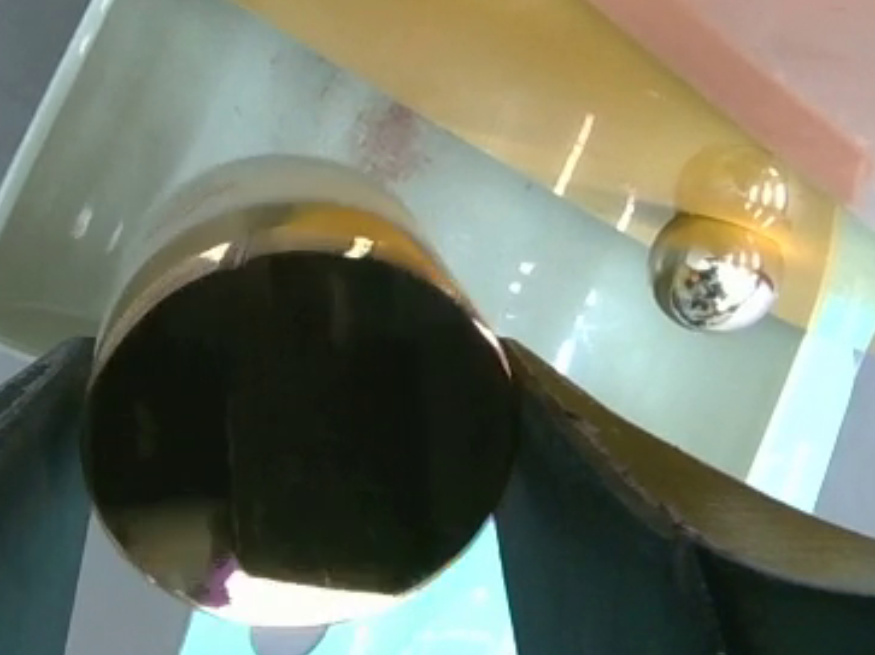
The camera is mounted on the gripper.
### The small shiny metal knob at (714, 270): how wide?
A) 22 mm B) 11 mm
A

### What's the distance to the small shiny metal knob at (714, 270) from the camera position?
A) 347 mm B) 164 mm
B

